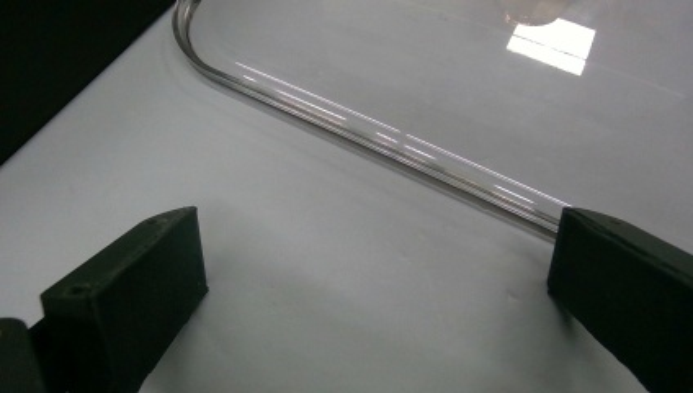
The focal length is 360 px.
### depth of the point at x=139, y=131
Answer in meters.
It's roughly 0.165 meters from the lens.

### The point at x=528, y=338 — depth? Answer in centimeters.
12.6 centimeters or so.

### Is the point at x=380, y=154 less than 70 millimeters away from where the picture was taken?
no

